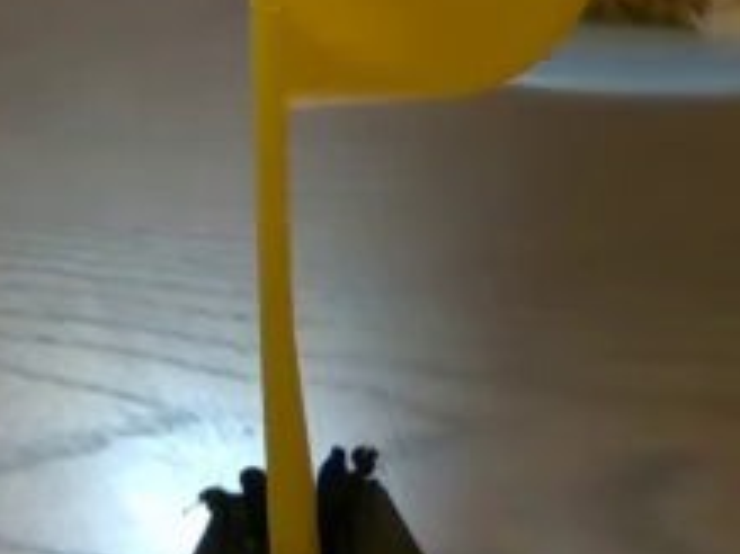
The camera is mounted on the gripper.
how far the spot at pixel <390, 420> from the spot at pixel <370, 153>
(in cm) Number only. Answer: 8.8
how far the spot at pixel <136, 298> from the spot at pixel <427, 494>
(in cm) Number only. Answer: 11.5
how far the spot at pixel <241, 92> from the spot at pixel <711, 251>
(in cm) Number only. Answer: 15.0
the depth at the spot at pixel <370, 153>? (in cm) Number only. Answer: 33.7
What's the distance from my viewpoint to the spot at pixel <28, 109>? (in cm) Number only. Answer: 33.7
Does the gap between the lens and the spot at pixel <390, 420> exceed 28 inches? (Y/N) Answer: N
